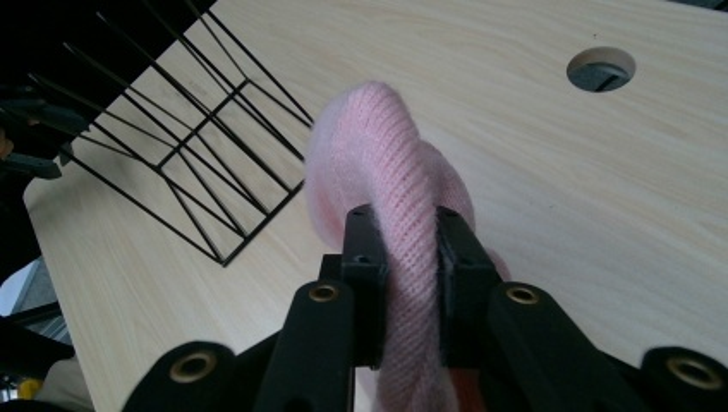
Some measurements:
the hat at pixel (390, 182) ↔ the spot at (462, 244) distance ... 0.8 inches
larger camera distance the hat at pixel (390, 182) or the spot at (613, 174) ... The spot at (613, 174)
the spot at (620, 148) depth ... 10.9 inches
estimated depth of the spot at (282, 212) ... 14.2 inches
range to the spot at (462, 244) ... 3.3 inches
